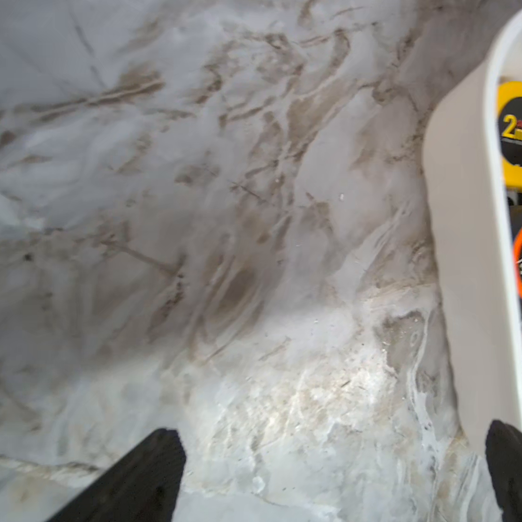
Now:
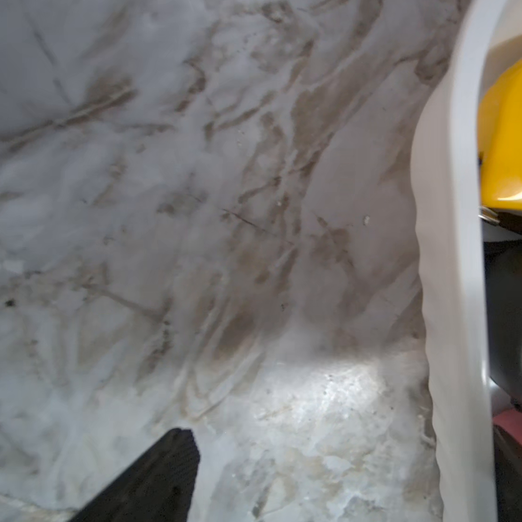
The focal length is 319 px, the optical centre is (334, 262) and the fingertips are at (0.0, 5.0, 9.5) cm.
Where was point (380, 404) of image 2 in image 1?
[354, 341]
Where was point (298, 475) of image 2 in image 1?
[290, 408]
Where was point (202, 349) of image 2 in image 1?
[211, 299]
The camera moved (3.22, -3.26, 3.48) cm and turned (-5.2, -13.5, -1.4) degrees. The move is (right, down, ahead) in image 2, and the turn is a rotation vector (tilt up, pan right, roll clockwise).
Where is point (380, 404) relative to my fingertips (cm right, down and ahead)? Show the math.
In image 1: (354, 341)
Lens distortion: small
With the camera's turn undone = (354, 341) rotated by (5.2, 13.5, 1.4) degrees = (429, 315)
Shift in y = 315 − 404 = -89 px
Pixels from centre = 315 − 262 = 53 px
Depth = (focal length × move down − pixels from centre × move ahead) ÷ shift = (319 × (-3.26) − 53 × 3.48) ÷ (-89) = (-1039.94 − 184.44) ÷ (-89) = -1224.38 ÷ (-89) = 13.8 cm
Right of the camera ≈ 2.0 cm
Down from the camera ≈ 5.7 cm
From the fingertips = (right, down, depth) − fingertips = (2.0, 5.7, 13.8) − (0.0, 5.0, 9.5) = (2.0, 0.7, 4.3) cm
Would the fingertips close on that exact spot? no
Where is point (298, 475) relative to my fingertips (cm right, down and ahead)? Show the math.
In image 1: (290, 408)
Lens distortion: small
With the camera's turn undone = (290, 408) rotated by (5.2, 13.5, 1.4) degrees = (363, 373)
Shift in y = 373 − 475 = -102 px
Pixels from centre = 373 − 262 = 111 px
Depth = (focal length × move down − pixels from centre × move ahead) ÷ shift = (319 × (-3.26) − 111 × 3.48) ÷ (-102) = (-1039.94 − 386.28) ÷ (-102) = -1426.22 ÷ (-102) = 14.0 cm
Right of the camera ≈ -1.6 cm
Down from the camera ≈ 8.8 cm
From the fingertips = (right, down, depth) − fingertips = (-1.6, 8.8, 14.0) − (0.0, 5.0, 9.5) = (-1.6, 3.8, 4.5) cm
Would the fingertips close on that exact spot? no
